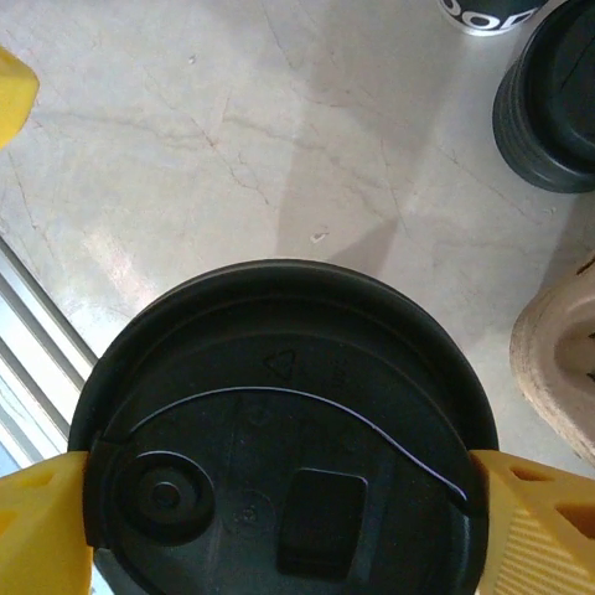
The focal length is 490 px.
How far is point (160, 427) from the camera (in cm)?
8.4
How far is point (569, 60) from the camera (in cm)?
21.2
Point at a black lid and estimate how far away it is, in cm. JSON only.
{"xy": [278, 424], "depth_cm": 8.3}
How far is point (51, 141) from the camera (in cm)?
32.2
